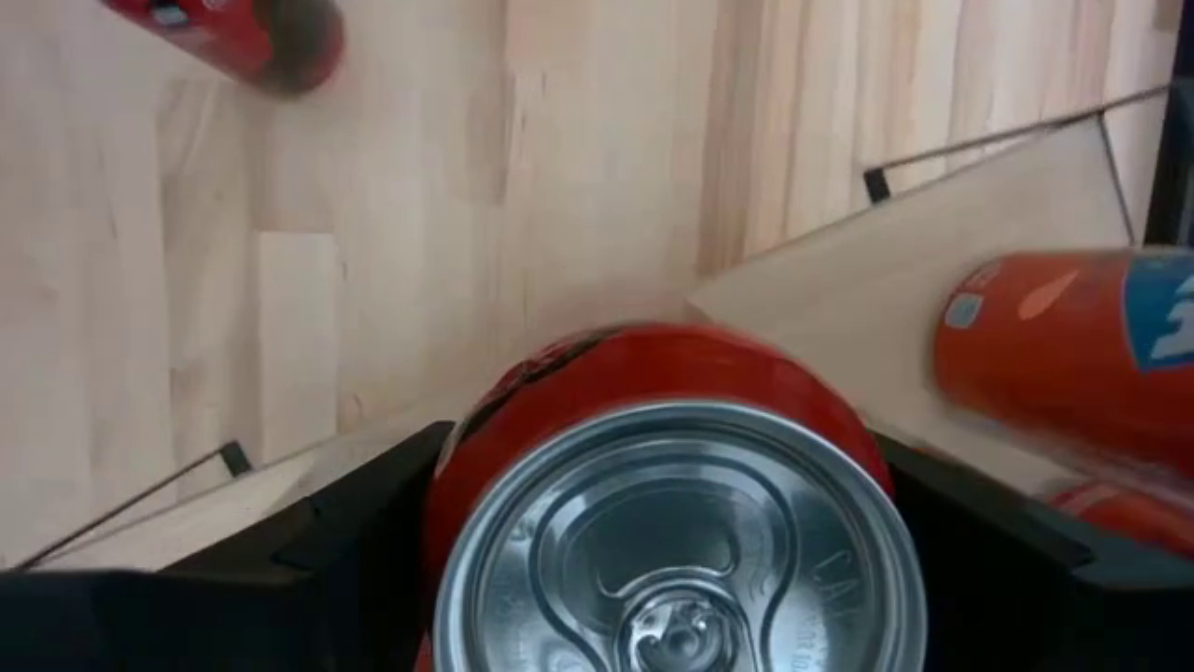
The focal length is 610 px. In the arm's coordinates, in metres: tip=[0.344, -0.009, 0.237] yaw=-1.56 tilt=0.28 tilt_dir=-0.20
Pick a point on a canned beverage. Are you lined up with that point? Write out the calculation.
Canned beverage: pixel (665, 532)
Where the gripper would land: (649, 443)
Gap right in the picture ≈ -0.004 m
Gap up in the picture ≈ -0.002 m
Picture right, in the arm's axes = (cos(yaw), sin(yaw)) = (cos(-1.56), sin(-1.56)) = (0.011, -1.000)
Picture up, in the arm's axes = (-sin(yaw), cos(yaw)) = (1.000, 0.011)
Move = gap right × picture right + gap up × picture up = -0.004 × (0.011, -1.000) + (-0.002) × (1.000, 0.011) = (-0.002, 0.004) m
Target = tip + move = (0.344, -0.009) + (-0.002, 0.004) = (0.342, -0.005) m
Length of the move = √((-0.002)² + 0.004²) = 0.004 m
Lined up (within 0.02 m)? 0.004 < 0.02, so yes
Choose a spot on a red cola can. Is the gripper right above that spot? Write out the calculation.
Red cola can: pixel (271, 40)
Where the gripper would land: (649, 443)
Gap right in the picture ≈ -0.139 m
Gap up in the picture ≈ 0.135 m
Picture right, in the arm's axes = (cos(yaw), sin(yaw)) = (cos(-1.56), sin(-1.56)) = (0.011, -1.000)
Picture up, in the arm's axes = (-sin(yaw), cos(yaw)) = (1.000, 0.011)
Move = gap right × picture right + gap up × picture up = -0.139 × (0.011, -1.000) + 0.135 × (1.000, 0.011) = (0.133, 0.140) m
Target = tip + move = (0.344, -0.009) + (0.133, 0.140) = (0.477, 0.131) m
Length of the move = √(0.133² + 0.140²) = 0.193 m
Lined up (within 0.02 m)? 0.193 ≥ 0.02, so no
